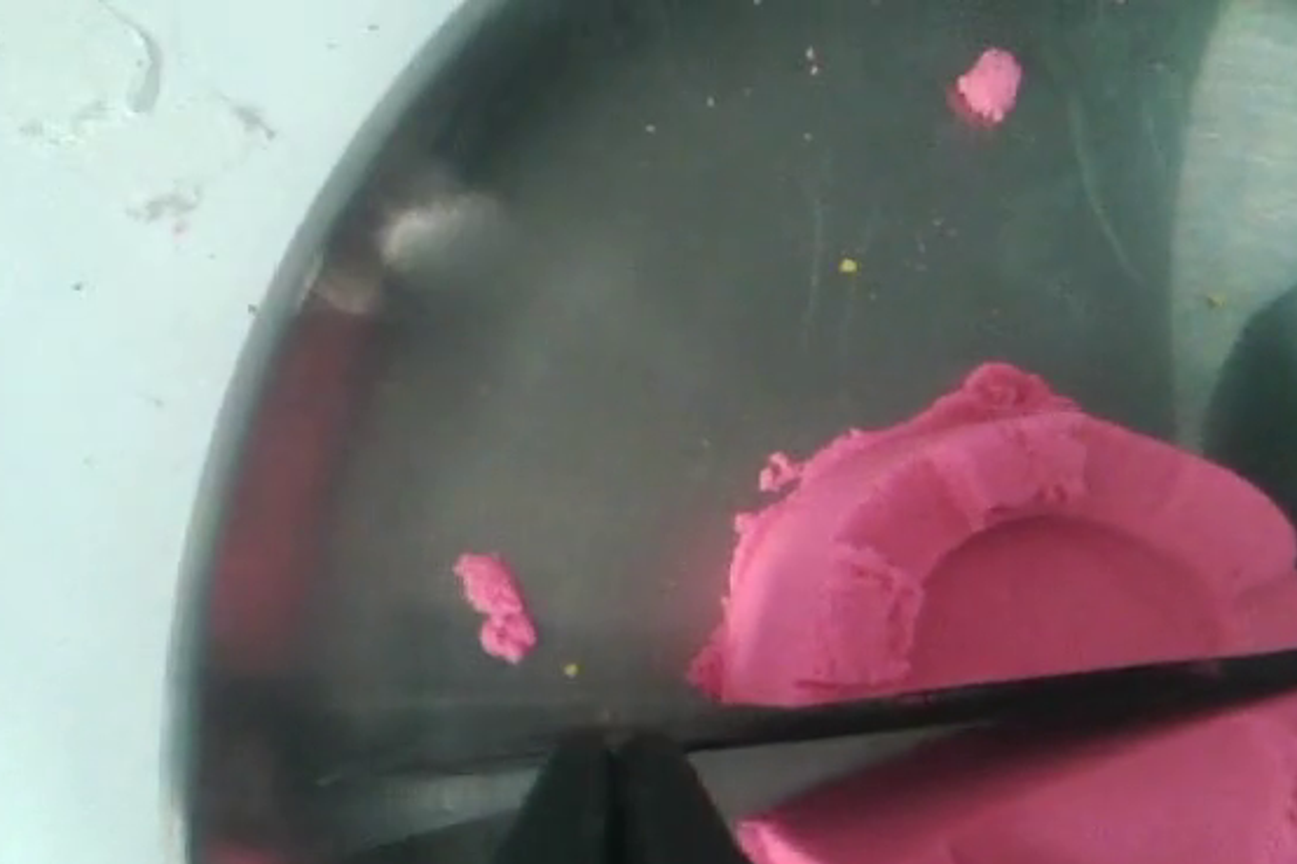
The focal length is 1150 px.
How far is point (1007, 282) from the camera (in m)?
0.16
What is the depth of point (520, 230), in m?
0.15
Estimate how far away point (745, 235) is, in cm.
15.9
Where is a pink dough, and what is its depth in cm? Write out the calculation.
Position in the image: (506, 633)
Endpoints: (479, 556), (517, 662)
Apparent size = sqrt((517 - 479)^2 + (662 - 556)^2) = 113 px
True size ≈ 1.5 cm
Depth = focal length * true size / apparent size = 1150 * 1.5 / 113 = 15.3 cm
